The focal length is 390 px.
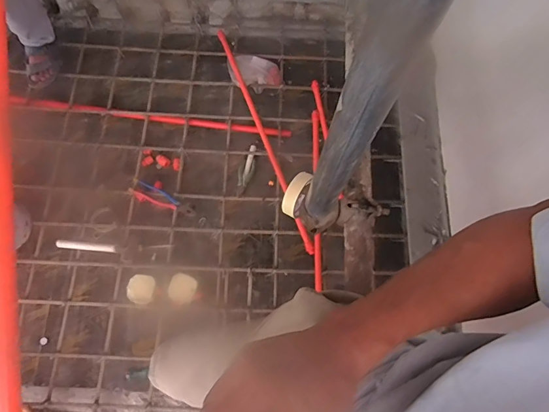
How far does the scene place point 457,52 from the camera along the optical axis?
75.1 centimetres

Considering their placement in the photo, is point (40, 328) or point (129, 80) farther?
point (129, 80)

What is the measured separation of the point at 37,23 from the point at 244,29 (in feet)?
2.486

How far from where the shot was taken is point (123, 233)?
4.541 ft

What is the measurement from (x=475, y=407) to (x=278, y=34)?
5.413ft

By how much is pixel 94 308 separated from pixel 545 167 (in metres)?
1.331

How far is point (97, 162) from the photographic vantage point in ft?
4.695

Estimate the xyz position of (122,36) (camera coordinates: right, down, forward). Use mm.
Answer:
(-658, -734, 1704)

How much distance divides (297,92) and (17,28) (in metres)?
1.003

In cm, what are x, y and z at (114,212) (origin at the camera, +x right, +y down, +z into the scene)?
(-57.2, 2.4, 140.2)

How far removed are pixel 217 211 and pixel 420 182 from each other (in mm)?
716

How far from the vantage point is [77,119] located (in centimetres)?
147.0

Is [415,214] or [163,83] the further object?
[163,83]

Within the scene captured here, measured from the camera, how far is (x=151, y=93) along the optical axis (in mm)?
1537

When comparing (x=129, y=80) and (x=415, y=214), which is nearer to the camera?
(x=415, y=214)

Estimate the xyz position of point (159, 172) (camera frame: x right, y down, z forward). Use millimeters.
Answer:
(-425, -122, 1450)

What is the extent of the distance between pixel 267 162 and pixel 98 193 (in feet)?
2.039

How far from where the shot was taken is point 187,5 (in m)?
1.598

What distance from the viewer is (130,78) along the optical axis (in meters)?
1.536

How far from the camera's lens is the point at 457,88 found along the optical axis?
81.7 centimetres

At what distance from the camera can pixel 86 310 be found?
134.3cm
